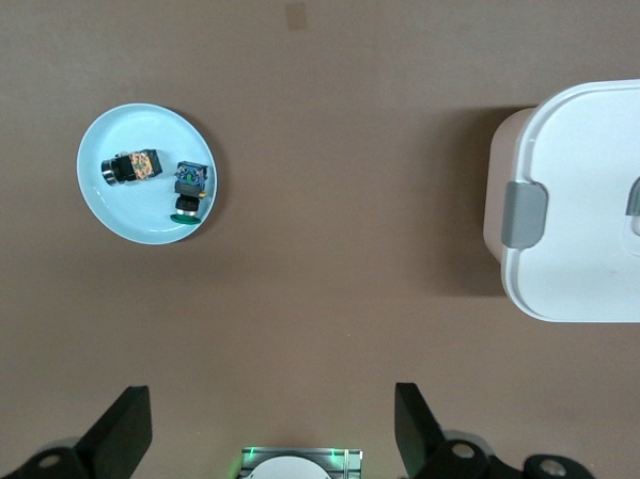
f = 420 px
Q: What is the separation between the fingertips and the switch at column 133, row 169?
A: around 43.6 cm
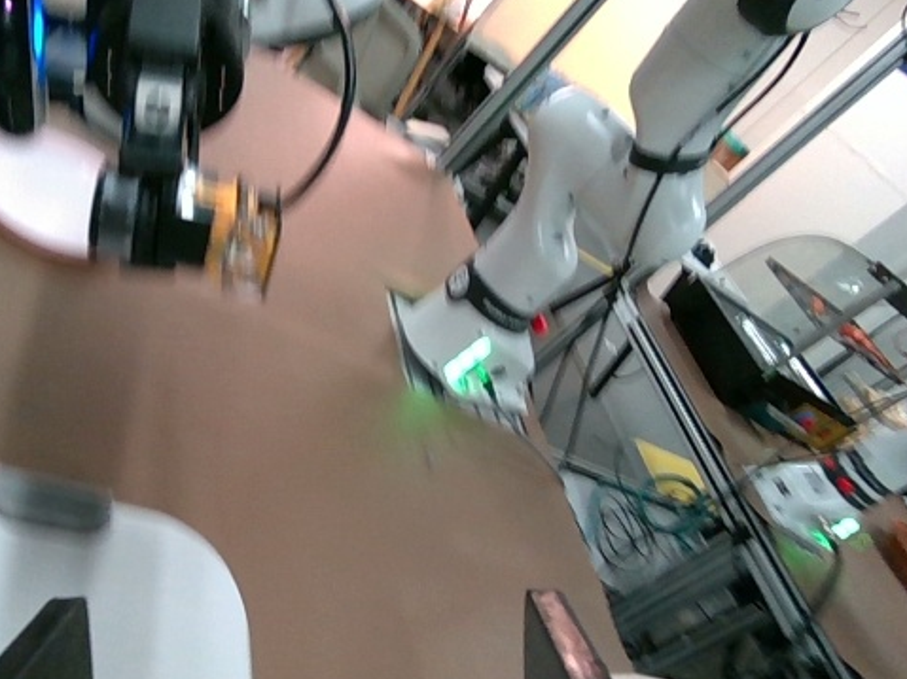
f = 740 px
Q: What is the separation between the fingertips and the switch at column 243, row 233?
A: around 23.5 cm
